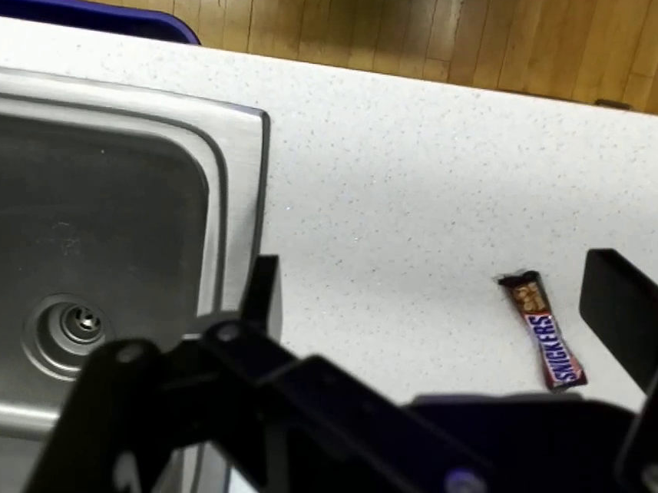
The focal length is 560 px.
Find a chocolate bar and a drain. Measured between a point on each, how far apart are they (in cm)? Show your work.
Chocolate bar: pixel (564, 372), depth: about 50.3 cm
Drain: pixel (66, 326), depth: about 70.2 cm
Gap in the image plane: about 53.9 cm
Depth gap = 70.2 - 50.3 = 19.9 cm
Straight-line distance = sqrt(gap in the image plane^2 + depth gap^2) = sqrt(53.9^2 + 19.9^2) = 57.5 cm
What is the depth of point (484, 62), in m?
1.270
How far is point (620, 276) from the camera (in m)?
0.139
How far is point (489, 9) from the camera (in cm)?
123.7
